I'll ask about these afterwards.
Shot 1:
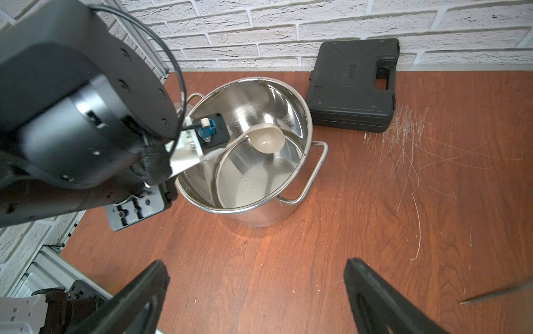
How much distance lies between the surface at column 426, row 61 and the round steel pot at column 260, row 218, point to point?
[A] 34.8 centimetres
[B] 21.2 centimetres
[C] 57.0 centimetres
C
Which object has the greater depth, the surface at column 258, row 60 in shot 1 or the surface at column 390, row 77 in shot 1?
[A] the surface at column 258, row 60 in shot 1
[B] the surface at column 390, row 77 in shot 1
A
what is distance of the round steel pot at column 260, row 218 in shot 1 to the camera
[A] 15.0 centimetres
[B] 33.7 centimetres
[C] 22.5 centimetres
B
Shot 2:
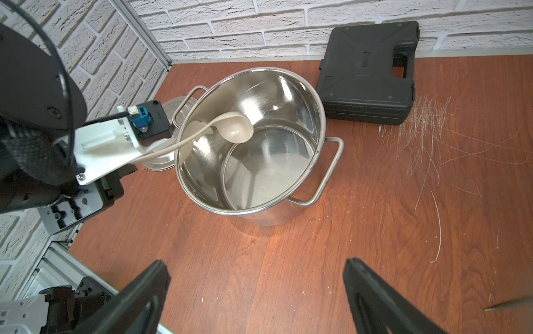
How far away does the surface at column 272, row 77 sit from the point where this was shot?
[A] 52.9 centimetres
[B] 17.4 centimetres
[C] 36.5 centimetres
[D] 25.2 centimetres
C
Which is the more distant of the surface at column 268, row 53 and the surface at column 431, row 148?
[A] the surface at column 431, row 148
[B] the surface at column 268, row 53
B
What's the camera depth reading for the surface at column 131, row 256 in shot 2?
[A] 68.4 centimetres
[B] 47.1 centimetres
B
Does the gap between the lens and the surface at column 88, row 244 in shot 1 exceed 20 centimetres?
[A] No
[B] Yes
B
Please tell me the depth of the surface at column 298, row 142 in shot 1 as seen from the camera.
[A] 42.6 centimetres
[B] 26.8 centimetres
A
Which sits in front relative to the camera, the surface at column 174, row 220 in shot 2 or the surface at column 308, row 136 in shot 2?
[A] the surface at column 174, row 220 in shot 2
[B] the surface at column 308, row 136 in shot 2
B
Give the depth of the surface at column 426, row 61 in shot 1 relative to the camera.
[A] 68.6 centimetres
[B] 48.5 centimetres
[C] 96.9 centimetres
B
